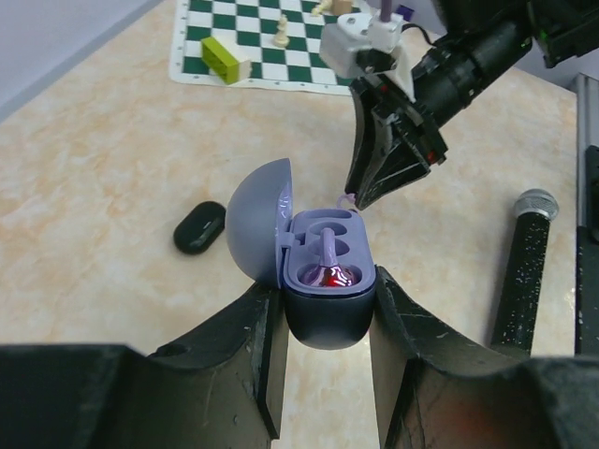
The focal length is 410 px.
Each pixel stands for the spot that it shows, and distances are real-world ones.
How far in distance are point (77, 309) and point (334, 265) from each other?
1.152 feet

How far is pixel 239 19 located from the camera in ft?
2.164

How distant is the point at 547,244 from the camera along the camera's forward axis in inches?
20.03

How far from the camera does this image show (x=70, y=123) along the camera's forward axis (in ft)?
1.632

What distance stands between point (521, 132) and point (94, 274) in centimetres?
62.8

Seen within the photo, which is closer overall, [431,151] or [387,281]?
[387,281]

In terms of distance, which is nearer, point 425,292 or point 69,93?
point 425,292

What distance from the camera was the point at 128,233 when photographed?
1.417ft

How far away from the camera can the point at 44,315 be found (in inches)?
14.86

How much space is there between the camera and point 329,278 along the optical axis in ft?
0.365

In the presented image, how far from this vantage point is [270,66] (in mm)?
607

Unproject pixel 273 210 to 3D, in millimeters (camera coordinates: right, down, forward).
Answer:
(-7, -4, 114)

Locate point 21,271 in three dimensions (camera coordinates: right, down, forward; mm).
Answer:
(-260, 44, 396)

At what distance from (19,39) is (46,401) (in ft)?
2.000

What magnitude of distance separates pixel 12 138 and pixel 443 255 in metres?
0.512

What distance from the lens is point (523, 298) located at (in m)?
0.420

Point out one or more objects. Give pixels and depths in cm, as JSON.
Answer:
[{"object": "charging case", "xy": [328, 322], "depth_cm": 11.0}]

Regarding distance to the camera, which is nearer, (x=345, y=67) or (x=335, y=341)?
(x=335, y=341)
